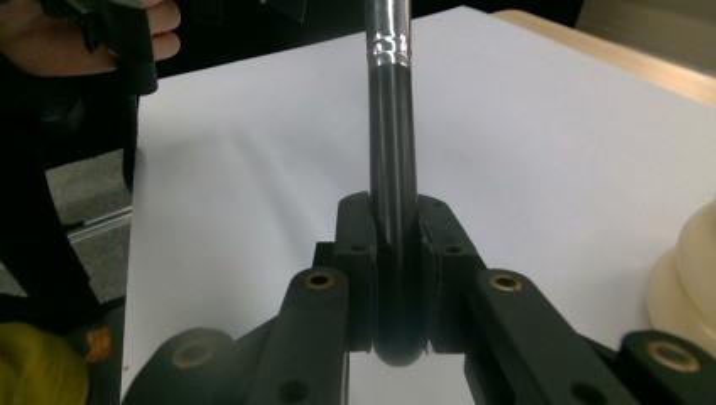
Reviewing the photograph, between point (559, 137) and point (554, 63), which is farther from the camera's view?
point (554, 63)

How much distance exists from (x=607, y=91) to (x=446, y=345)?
0.394 metres

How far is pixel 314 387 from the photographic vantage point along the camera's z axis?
47 mm

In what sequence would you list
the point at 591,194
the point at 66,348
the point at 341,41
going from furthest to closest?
the point at 341,41
the point at 66,348
the point at 591,194

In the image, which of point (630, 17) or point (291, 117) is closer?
point (291, 117)

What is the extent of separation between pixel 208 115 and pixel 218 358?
0.393 m

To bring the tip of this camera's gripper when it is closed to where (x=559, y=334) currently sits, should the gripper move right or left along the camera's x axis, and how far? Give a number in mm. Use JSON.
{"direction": "right", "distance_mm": 22}

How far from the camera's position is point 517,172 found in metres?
0.288

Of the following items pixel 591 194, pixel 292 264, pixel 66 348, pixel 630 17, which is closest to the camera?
pixel 292 264

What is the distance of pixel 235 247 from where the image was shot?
10.21 inches

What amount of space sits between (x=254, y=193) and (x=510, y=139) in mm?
225

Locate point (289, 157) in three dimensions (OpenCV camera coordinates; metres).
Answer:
(-0.061, -0.039, 0.329)

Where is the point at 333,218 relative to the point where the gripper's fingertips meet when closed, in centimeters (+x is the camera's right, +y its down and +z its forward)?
(-2.6, 0.6, 15.7)

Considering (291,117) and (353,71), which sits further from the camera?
(353,71)

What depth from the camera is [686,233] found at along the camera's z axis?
169mm

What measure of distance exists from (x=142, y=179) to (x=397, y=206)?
31.7 cm

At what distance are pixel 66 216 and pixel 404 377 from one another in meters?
1.662

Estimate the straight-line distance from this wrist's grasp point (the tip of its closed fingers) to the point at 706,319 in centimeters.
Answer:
15.3

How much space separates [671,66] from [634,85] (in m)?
0.113

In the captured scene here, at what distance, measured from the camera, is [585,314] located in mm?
200

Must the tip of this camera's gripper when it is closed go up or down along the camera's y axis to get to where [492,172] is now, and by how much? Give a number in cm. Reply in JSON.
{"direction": "up", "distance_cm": 2.9}

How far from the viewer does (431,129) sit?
0.343 metres

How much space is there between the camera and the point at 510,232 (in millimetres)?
246

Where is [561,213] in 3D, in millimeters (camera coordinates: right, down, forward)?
(142, 8, 254)

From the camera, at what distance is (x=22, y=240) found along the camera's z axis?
1.286 ft

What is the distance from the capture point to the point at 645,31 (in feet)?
4.293

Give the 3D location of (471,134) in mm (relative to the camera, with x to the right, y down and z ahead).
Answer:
(103, -61, 331)
